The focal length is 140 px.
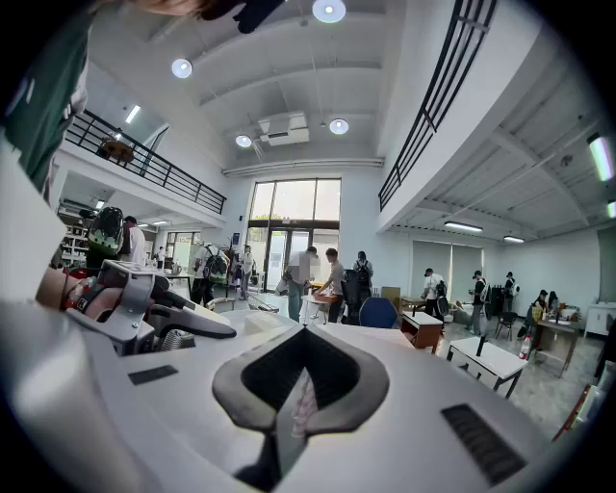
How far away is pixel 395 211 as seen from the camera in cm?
266.2

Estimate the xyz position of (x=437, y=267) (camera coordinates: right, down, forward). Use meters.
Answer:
(4.086, 0.464, 3.675)

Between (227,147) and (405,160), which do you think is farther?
(227,147)

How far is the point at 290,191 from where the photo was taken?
5.14m

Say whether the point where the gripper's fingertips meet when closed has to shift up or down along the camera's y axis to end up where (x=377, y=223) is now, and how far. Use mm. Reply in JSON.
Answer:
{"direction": "up", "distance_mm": 885}

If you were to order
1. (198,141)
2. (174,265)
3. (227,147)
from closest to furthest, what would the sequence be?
1. (174,265)
2. (198,141)
3. (227,147)

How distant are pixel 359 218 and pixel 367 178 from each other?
4.781ft

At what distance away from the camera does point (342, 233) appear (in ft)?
14.53

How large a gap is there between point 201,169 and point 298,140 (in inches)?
136.89

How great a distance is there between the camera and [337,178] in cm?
486.3

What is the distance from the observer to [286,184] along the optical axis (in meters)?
5.20

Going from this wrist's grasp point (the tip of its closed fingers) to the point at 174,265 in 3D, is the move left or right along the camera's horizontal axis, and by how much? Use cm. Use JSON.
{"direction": "left", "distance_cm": 246.3}

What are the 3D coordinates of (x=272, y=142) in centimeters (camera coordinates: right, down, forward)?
(-113.5, -357.5, 402.7)

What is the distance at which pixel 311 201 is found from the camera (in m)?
4.95

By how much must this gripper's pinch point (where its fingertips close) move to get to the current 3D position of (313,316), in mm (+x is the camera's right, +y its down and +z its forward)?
(131, 1353, 2942)

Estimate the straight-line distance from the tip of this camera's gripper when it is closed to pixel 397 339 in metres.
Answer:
1.13

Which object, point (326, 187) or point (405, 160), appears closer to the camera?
point (405, 160)

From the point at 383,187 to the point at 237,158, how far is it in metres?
5.74

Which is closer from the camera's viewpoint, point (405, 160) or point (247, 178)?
point (405, 160)

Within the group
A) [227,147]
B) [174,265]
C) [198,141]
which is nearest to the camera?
[174,265]

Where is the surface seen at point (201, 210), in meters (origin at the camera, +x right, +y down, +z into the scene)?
(-3.484, -1.385, 4.071)

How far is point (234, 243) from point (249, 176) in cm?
271.3

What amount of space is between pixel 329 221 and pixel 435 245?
356.6 centimetres

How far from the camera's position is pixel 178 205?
3320mm

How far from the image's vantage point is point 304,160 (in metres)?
4.38

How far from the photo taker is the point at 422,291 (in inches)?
145.38

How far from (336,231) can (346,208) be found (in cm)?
81.1
